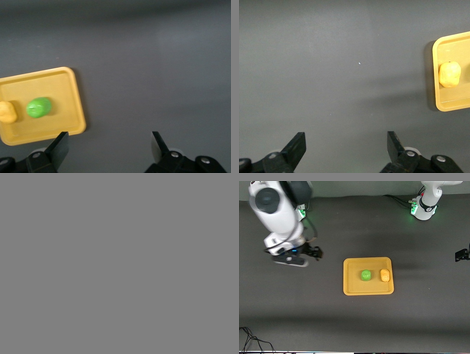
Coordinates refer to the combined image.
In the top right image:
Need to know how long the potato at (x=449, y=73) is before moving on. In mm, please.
88 mm.

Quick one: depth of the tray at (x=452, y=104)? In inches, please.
20.2 in, roughly.

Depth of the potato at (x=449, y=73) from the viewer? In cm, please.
45.2 cm or so.

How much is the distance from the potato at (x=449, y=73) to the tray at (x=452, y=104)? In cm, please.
It comes to 13.5 cm.

